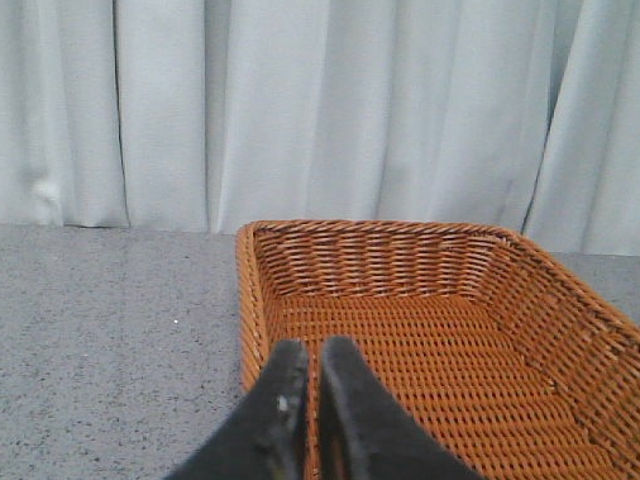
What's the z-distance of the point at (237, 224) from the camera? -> The point at (237, 224) sits about 659mm away.
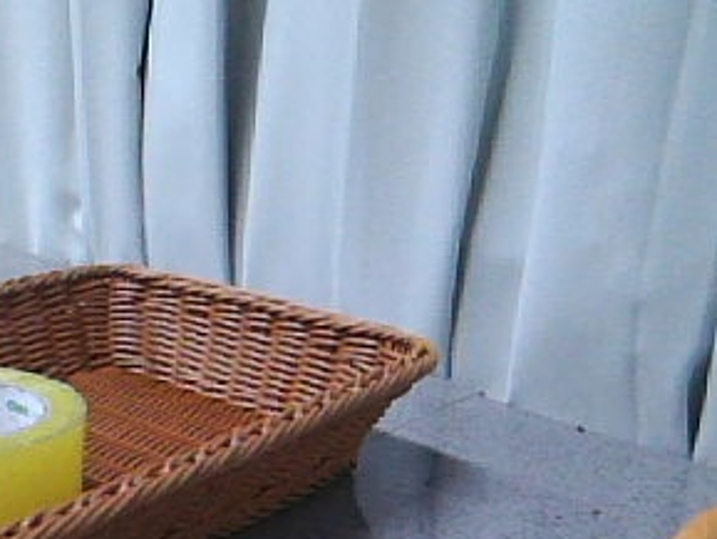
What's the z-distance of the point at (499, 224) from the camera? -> The point at (499, 224) sits about 760mm away.
